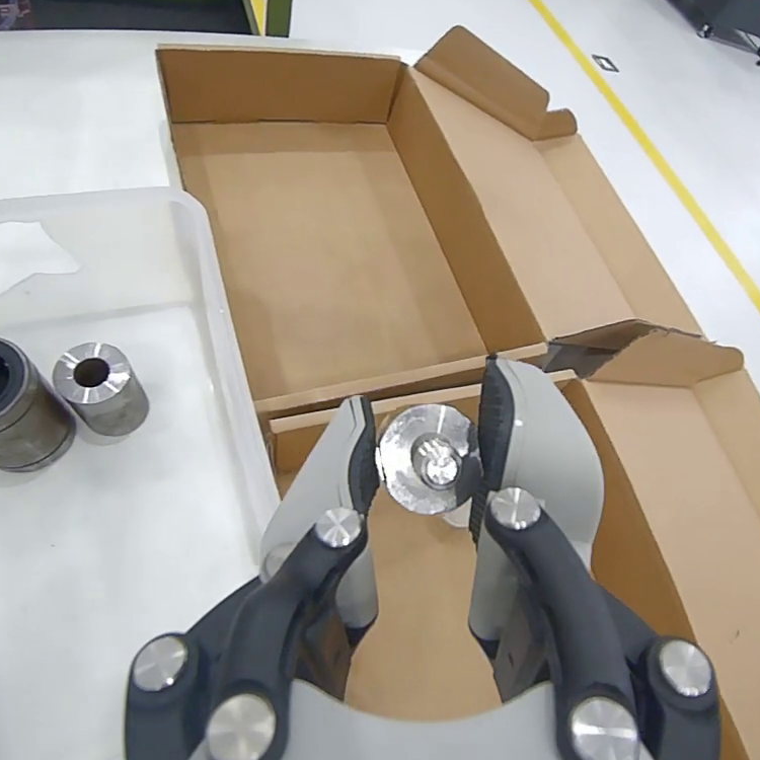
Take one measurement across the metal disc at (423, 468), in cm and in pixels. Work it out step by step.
Actual size: about 2.7 cm
Edges: (421, 514), (426, 404)
Size in the image = sqrt((426 - 421)^2 + (514 - 404)^2) = 110 px
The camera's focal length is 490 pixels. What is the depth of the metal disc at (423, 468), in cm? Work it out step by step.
Distance from the camera = focal length * actual size / size in the image = 490 * 2.7 / 110 = 12.0 cm
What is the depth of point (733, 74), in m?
2.668
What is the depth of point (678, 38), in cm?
261.6
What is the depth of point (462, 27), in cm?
43.6
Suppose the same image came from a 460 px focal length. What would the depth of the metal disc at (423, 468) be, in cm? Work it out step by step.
Distance from the camera = focal length * actual size / size in the image = 460 * 2.7 / 110 = 11.3 cm
